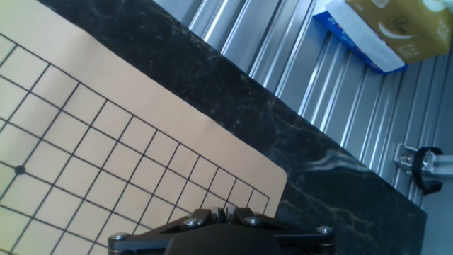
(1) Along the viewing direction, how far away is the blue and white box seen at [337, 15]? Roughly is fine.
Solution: 0.37 m
